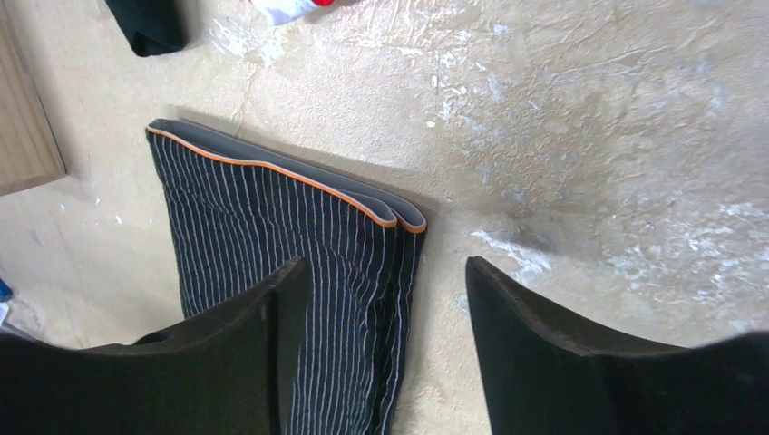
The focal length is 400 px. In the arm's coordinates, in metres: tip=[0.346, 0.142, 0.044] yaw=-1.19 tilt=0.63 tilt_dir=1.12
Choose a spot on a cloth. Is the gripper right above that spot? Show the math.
Cloth: pixel (153, 40)
Where the gripper would land: (400, 250)
Gap right in the picture: about -0.130 m
Gap up in the picture: about 0.078 m
Picture right, in the arm's axes = (cos(yaw), sin(yaw)) = (cos(-1.19), sin(-1.19)) = (0.372, -0.928)
Picture up, in the arm's axes = (-sin(yaw), cos(yaw)) = (0.928, 0.372)
Move = gap right * picture right + gap up * picture up = -0.130 * (0.372, -0.928) + 0.078 * (0.928, 0.372) = (0.024, 0.150) m
New position = tip + move = (0.346, 0.142) + (0.024, 0.150) = (0.370, 0.292) m
Distance to move = sqrt(0.024^2 + 0.150^2) = 0.152 m
Lined up (within 0.02 m)? 0.152 >= 0.02, so no
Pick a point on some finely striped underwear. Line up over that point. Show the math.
Finely striped underwear: pixel (263, 210)
Where the gripper would land: (400, 250)
Gap right in the picture: about -0.077 m
Gap up in the picture: about 0.001 m
Picture right, in the arm's axes = (cos(yaw), sin(yaw)) = (cos(-1.19), sin(-1.19)) = (0.372, -0.928)
Picture up, in the arm's axes = (-sin(yaw), cos(yaw)) = (0.928, 0.372)
Move = gap right * picture right + gap up * picture up = -0.077 * (0.372, -0.928) + 0.001 * (0.928, 0.372) = (-0.028, 0.072) m
New position = tip + move = (0.346, 0.142) + (-0.028, 0.072) = (0.318, 0.214) m
Distance to move = sqrt((-0.028)^2 + 0.072^2) = 0.077 m
Lined up to begin with (within 0.02 m)? 0.077 >= 0.02, so no
